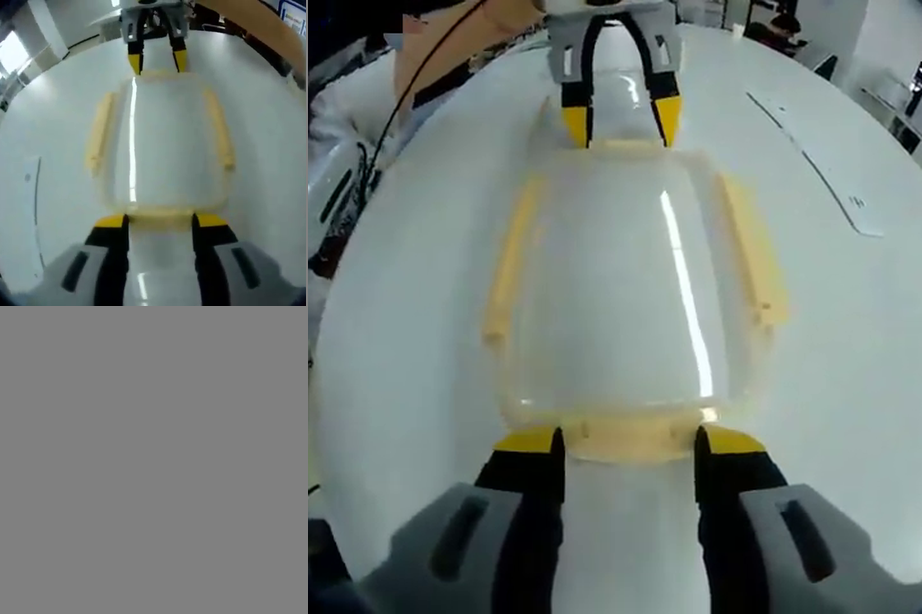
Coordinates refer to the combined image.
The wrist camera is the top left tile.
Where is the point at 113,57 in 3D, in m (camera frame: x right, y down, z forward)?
(-0.105, -0.243, 0.270)

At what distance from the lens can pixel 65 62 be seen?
1.141ft

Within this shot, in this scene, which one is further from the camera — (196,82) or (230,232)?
(196,82)

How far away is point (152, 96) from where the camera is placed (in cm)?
18.8

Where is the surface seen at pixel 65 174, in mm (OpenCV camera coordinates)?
(-125, 31, 160)

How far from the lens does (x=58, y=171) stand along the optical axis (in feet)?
0.54

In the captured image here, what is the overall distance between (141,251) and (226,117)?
19.6 centimetres

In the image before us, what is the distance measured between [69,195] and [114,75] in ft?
0.74

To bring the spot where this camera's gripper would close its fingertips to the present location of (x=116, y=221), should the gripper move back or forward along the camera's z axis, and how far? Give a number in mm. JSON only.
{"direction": "back", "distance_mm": 31}

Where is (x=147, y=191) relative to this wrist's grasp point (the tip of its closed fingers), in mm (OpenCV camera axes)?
(-9, -11, 13)

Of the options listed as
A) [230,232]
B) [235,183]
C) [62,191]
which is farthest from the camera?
[62,191]

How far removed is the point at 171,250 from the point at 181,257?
0.01m

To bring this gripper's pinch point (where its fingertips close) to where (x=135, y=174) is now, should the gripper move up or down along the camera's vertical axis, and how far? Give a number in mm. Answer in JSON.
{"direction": "up", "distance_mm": 27}

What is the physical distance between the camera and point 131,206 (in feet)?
0.44

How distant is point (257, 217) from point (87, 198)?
7.92 inches

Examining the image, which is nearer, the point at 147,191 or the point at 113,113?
the point at 147,191

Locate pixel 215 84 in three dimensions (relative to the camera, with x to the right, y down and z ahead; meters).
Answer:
(0.104, -0.115, 0.186)

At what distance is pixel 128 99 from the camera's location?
19.3 cm

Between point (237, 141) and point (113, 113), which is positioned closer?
point (237, 141)

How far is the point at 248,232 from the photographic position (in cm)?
10.0

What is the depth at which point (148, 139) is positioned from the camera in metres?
0.16

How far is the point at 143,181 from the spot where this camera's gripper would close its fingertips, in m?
0.03

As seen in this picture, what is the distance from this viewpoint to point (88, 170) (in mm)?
157

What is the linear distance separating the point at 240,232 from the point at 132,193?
128 millimetres

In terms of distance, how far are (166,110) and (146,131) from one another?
39 millimetres

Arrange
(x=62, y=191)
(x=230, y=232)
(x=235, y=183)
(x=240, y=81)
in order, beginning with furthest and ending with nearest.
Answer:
(x=240, y=81)
(x=62, y=191)
(x=235, y=183)
(x=230, y=232)

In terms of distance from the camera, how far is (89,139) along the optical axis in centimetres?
17.4
